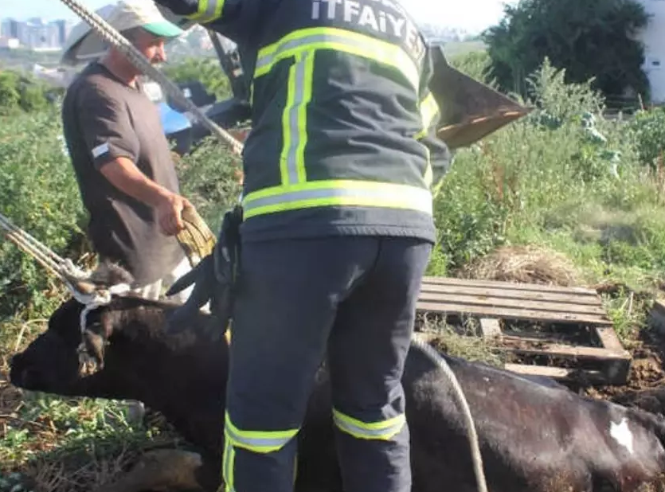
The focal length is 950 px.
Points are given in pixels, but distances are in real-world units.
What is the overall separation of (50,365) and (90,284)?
34cm

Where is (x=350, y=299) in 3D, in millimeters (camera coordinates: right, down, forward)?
(55, 160, 2835)

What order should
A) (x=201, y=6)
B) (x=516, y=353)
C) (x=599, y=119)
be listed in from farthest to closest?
(x=599, y=119), (x=516, y=353), (x=201, y=6)

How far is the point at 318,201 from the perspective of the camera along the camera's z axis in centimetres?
259

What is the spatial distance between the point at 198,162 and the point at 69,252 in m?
1.61

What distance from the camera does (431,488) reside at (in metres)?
3.57

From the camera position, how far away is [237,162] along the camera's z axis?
24.6ft

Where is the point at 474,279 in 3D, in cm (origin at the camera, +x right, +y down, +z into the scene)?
(105, 25, 705)

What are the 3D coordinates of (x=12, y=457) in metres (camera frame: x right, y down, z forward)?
(-1.32, 0.87, 3.95)

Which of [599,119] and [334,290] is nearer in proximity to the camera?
[334,290]

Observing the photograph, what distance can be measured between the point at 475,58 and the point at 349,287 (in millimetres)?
12517

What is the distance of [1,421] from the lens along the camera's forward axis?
4294 millimetres

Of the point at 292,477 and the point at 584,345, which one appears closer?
the point at 292,477

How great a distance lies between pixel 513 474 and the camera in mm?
3635

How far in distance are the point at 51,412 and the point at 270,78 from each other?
7.33 feet

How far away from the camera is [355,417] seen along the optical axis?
292 centimetres

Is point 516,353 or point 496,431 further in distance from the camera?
point 516,353

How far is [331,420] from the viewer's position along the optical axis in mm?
3560

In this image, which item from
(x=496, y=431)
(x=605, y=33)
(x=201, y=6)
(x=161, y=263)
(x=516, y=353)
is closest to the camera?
(x=201, y=6)

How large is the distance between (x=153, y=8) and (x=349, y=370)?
2.13 meters

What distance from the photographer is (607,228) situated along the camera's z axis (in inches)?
331

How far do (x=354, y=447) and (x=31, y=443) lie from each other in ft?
5.82

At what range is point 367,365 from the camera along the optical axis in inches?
113
